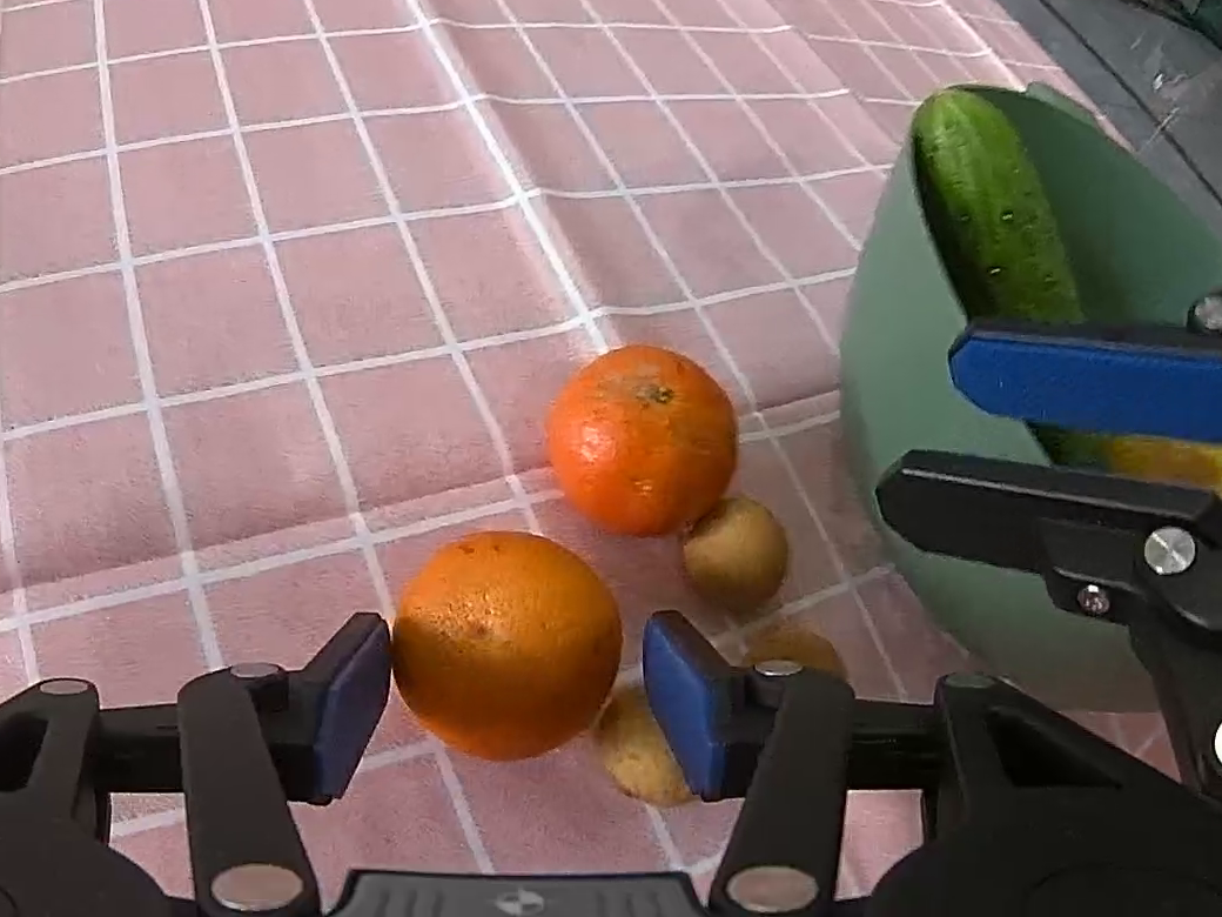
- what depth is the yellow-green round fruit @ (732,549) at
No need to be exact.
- Approximately 0.20 m
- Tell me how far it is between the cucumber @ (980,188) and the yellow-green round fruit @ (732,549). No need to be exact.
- Approximately 0.11 m
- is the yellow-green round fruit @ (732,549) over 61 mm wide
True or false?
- False
